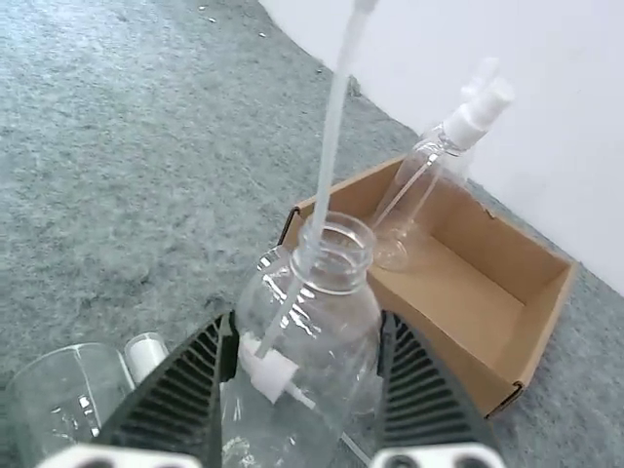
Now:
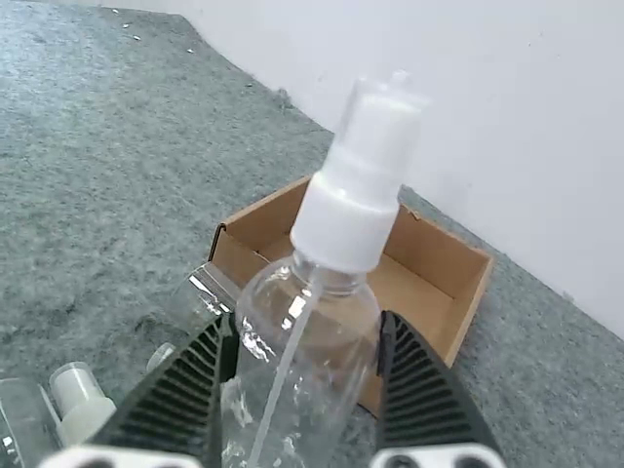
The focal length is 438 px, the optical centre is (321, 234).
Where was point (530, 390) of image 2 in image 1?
[607, 410]
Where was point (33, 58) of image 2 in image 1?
[117, 35]
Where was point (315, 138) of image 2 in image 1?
[383, 128]
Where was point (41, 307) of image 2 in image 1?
[118, 276]
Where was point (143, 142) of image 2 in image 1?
[216, 123]
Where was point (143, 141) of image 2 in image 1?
[216, 122]
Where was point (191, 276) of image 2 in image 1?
[263, 258]
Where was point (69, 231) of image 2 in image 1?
[145, 205]
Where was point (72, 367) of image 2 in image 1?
[146, 337]
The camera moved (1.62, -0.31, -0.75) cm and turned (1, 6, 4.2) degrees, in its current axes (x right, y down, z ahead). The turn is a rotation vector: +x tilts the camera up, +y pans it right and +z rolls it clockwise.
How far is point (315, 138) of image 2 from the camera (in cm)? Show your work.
Match in image 1: (383, 128)
Lens distortion: small
With the camera's turn undone = (383, 128) rotated by (-1, -6, -4.2) degrees = (329, 134)
Disparity in x = 329 - 315 = 14 px
Pixels from centre = 329 - 321 = 8 px
Depth = (focal length × move right - pixels from centre × move ahead) / disparity = (438 × 1.62 - 8 × (-0.75)) / 14 = (709.56 - (-6)) / 14 = 715.56 / 14 = 51.1 cm
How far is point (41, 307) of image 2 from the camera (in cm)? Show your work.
Match in image 1: (118, 276)
Lens distortion: small
With the camera's turn undone = (118, 276) rotated by (-1, -6, -4.2) degrees = (63, 304)
Disparity in x = 63 - 41 = 22 px
Pixels from centre = 63 - 321 = -258 px
Depth = (focal length × move right - pixels from centre × move ahead) / disparity = (438 × 1.62 - (-258) × (-0.75)) / 22 = (709.56 - 193.5) / 22 = 516.06 / 22 = 23.5 cm
